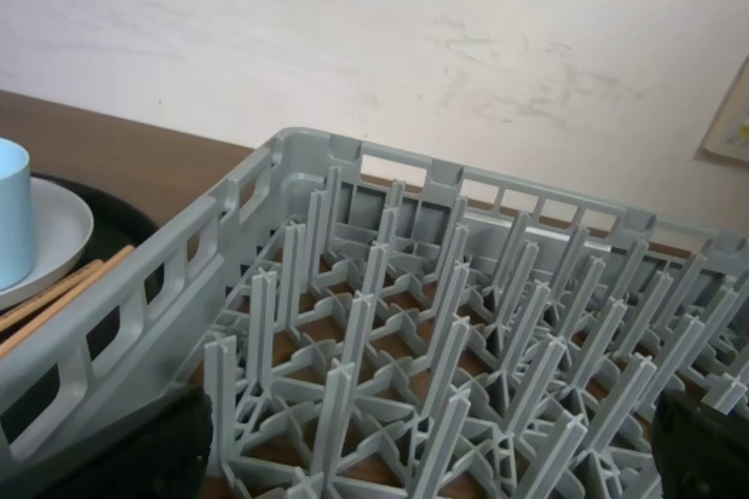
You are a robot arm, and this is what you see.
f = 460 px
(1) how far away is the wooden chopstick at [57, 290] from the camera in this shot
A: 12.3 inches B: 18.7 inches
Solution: A
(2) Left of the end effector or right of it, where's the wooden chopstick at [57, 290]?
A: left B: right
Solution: A
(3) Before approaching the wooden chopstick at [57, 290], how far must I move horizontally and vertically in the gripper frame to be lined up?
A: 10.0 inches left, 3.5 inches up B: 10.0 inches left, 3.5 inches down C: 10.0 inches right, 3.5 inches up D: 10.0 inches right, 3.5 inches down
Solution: B
